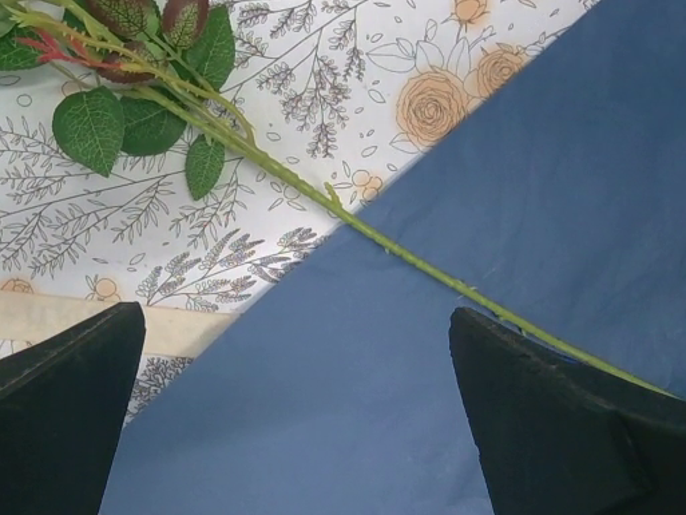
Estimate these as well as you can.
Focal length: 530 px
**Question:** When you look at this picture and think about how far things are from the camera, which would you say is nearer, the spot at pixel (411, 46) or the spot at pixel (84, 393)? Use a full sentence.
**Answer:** Of the spot at pixel (84, 393) and the spot at pixel (411, 46), the one nearer the lens is the spot at pixel (84, 393).

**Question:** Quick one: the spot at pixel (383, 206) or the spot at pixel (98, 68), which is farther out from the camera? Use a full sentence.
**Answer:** Of the spot at pixel (98, 68) and the spot at pixel (383, 206), the camera is farther from the spot at pixel (383, 206).

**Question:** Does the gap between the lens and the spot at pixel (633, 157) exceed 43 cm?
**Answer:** no

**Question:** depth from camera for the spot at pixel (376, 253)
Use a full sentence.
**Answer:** The spot at pixel (376, 253) is at a depth of 28.2 cm.

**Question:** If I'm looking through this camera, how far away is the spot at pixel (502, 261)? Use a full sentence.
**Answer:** By my estimate, the spot at pixel (502, 261) is 29.8 cm from the camera.

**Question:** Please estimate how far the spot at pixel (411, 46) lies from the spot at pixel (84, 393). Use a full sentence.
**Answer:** The spot at pixel (411, 46) and the spot at pixel (84, 393) are 22.9 cm apart.

